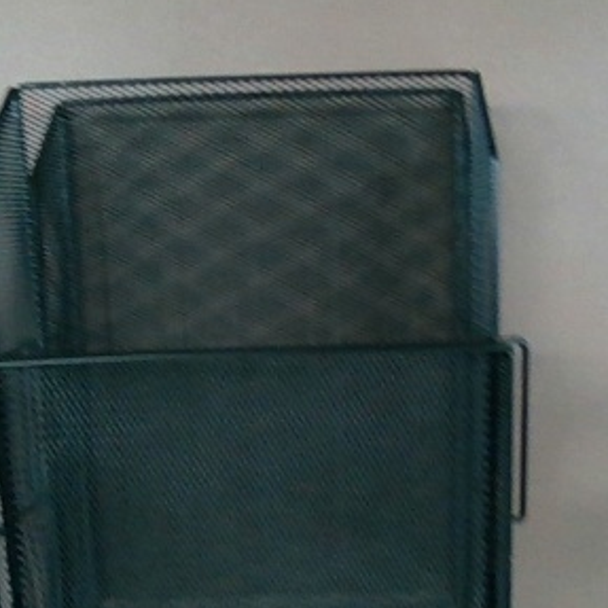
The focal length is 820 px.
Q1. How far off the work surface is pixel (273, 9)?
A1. It's 0 millimetres up.

